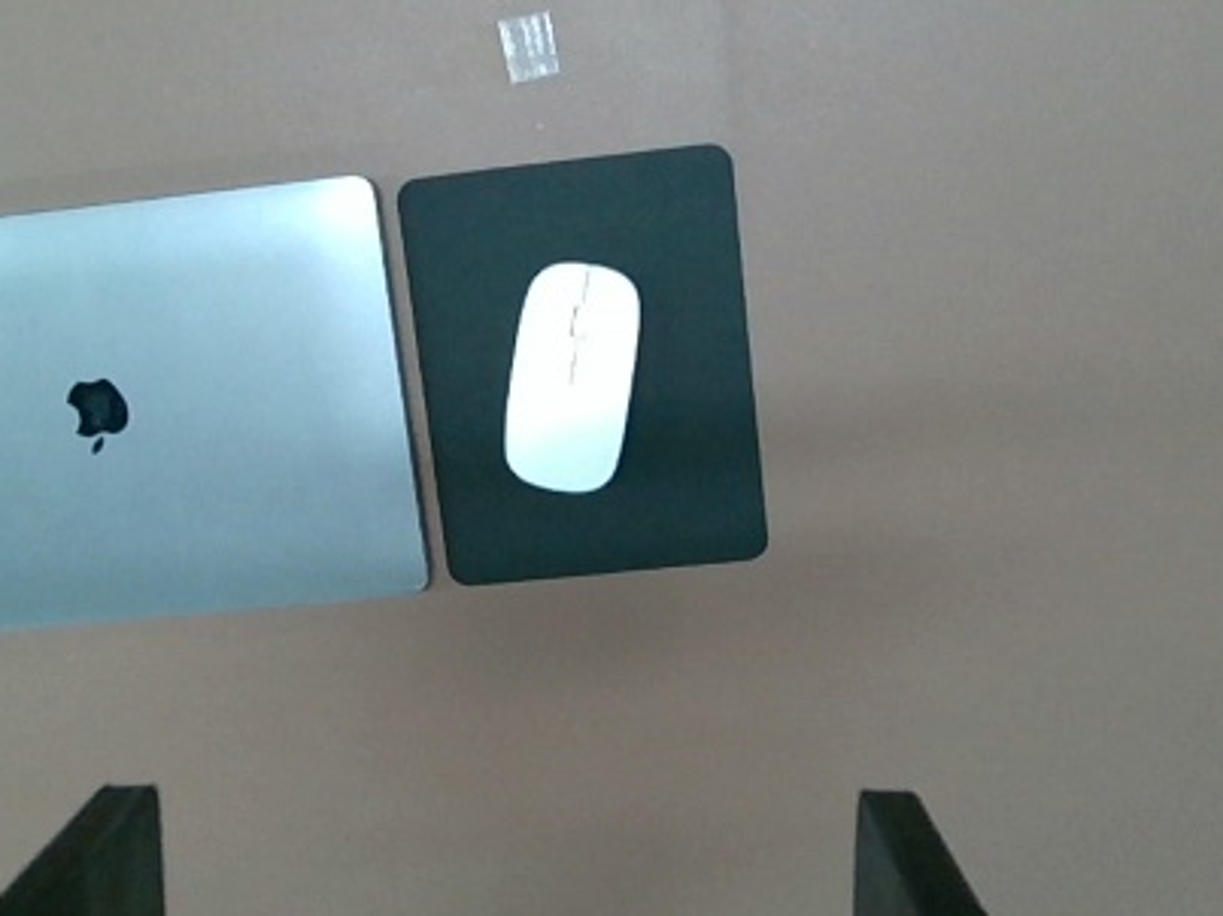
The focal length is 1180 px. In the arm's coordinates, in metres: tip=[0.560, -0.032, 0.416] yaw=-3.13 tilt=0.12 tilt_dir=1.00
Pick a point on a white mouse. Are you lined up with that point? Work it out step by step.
White mouse: pixel (572, 368)
Spot straight below the gripper: (620, 343)
Offset right in the picture ~ -0.024 m
Offset up in the picture ~ -0.012 m
Picture right, in the arm's axes = (cos(yaw), sin(yaw)) = (cos(-3.13), sin(-3.13)) = (-1.000, -0.012)
Picture up, in the arm's axes = (-sin(yaw), cos(yaw)) = (0.012, -1.000)
Move = offset right * picture right + offset up * picture up = -0.024 * (-1.000, -0.012) + (-0.012) * (0.012, -1.000) = (0.024, 0.012) m
Target = tip + move = (0.560, -0.032) + (0.024, 0.012) = (0.584, -0.020) m
Distance to move = sqrt(0.024**2 + 0.012**2) = 0.027 m
Lined up (within 0.02 m)? 0.027 >= 0.02, so no
